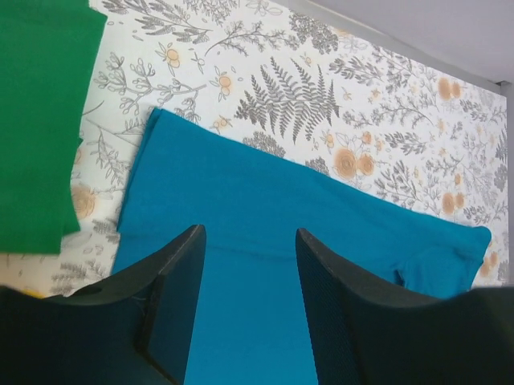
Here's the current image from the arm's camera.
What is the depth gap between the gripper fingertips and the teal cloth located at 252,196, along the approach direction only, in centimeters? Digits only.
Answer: 13.2
